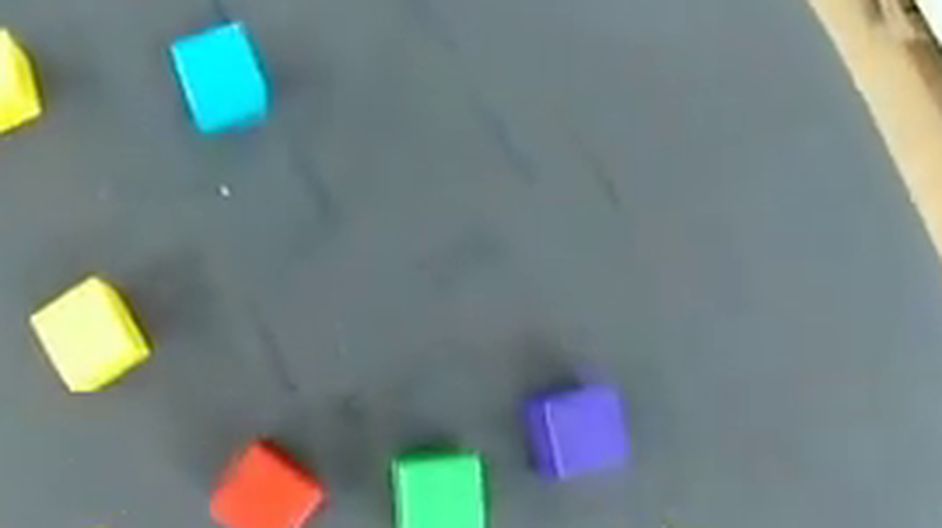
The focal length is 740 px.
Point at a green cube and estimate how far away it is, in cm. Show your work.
Pixel: (442, 480)
Edges: (393, 500), (485, 500)
Span in pixels = 485 - 393 = 92 px
True span: about 3.3 cm
Distance = focal length * true span / span in pixels = 740 * 3.3 / 92 = 26.5 cm
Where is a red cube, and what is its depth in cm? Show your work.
Pixel: (264, 498)
Edges: (229, 473), (303, 525)
Span in pixels = sqrt((303 - 229)^2 + (525 - 473)^2) = 90 px
True span: about 3.2 cm
Distance = focal length * true span / span in pixels = 740 * 3.2 / 90 = 26.3 cm
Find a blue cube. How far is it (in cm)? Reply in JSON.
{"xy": [225, 89], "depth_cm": 27.3}
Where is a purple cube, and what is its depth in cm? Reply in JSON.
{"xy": [576, 428], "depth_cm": 27.1}
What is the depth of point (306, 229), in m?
0.299
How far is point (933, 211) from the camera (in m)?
1.197
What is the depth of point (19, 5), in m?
0.296
